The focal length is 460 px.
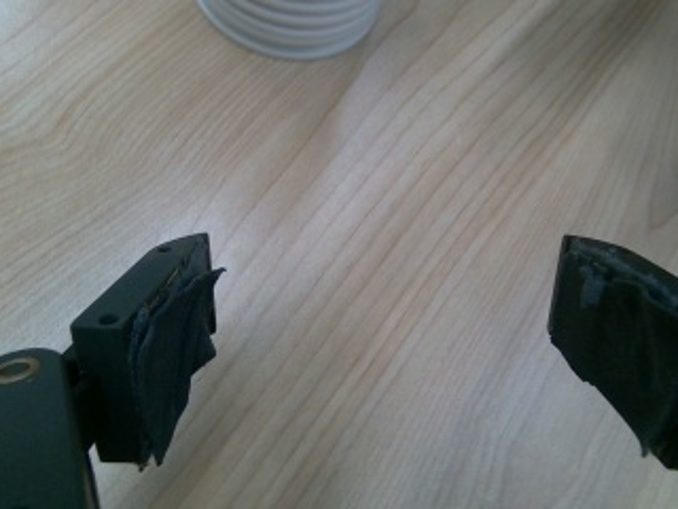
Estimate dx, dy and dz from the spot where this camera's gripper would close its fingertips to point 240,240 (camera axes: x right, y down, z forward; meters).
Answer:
(-0.039, -0.006, 0.028)

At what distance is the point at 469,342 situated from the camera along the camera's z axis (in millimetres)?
146

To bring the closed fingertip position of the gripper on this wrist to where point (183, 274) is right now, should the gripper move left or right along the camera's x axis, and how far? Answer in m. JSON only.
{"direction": "left", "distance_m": 0.037}

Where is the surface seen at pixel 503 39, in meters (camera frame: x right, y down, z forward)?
(0.069, -0.091, 0.193)

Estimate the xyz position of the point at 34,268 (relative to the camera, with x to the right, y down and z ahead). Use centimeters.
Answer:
(-8.3, 0.4, 12.4)

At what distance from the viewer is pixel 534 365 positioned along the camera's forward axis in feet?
0.49

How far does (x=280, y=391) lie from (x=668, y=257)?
155 millimetres

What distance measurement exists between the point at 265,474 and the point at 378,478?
31 millimetres

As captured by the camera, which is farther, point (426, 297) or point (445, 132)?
point (445, 132)

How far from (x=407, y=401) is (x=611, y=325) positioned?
0.230 feet

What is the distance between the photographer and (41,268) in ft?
0.41

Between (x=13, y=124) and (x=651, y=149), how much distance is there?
0.770 feet

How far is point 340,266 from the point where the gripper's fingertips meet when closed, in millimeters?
34

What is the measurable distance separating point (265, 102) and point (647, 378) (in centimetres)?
13.3

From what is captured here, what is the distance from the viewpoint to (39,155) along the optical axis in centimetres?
13.4

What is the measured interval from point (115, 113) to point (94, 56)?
2.3 centimetres

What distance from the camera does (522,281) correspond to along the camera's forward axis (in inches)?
6.19

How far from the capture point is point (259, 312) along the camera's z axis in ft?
0.44

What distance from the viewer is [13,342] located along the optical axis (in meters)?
0.12

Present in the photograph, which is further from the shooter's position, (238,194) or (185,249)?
(238,194)

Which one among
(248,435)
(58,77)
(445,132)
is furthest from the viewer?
(445,132)

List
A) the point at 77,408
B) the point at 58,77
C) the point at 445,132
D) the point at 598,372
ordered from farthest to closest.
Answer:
the point at 445,132 > the point at 58,77 > the point at 598,372 > the point at 77,408

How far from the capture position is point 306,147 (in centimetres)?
15.5

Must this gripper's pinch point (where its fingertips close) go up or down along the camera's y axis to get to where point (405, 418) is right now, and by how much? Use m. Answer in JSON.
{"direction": "down", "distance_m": 0.046}

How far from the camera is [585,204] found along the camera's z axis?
0.573ft

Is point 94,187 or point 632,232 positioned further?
point 632,232

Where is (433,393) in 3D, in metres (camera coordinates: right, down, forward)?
(0.028, 0.042, 0.138)
